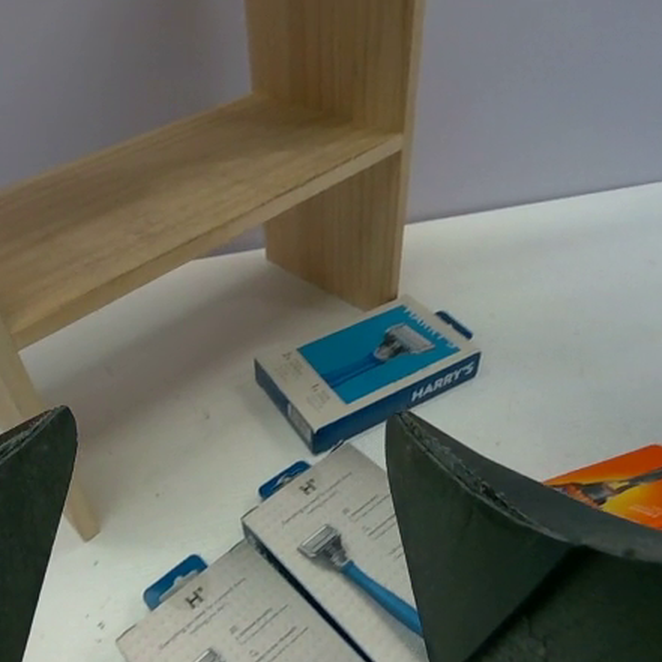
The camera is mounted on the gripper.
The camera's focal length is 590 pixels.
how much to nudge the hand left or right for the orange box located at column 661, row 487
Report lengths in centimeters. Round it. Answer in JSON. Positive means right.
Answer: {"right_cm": 29}
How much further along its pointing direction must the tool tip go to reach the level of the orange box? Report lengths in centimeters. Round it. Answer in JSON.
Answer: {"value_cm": 11}
